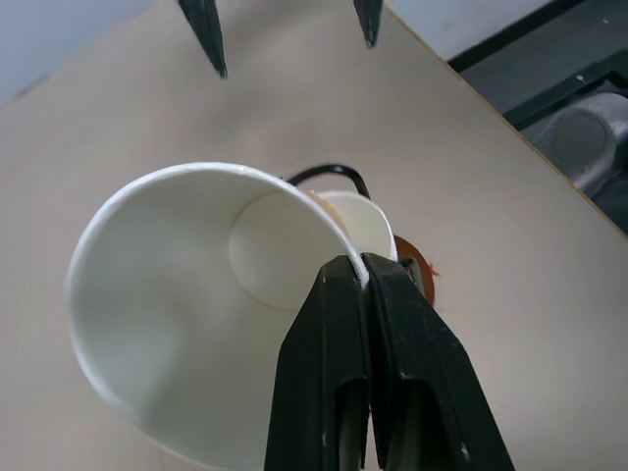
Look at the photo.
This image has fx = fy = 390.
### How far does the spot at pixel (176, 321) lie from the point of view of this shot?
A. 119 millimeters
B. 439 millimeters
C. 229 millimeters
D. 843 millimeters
A.

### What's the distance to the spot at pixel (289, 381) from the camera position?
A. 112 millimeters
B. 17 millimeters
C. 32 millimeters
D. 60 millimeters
D.

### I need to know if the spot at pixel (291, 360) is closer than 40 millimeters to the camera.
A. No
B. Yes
A.

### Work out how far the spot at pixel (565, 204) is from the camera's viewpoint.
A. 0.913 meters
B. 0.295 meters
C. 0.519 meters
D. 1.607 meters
B.

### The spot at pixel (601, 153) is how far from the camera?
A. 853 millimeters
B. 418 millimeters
B.

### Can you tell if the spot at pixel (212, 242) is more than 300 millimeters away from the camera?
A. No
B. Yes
A.

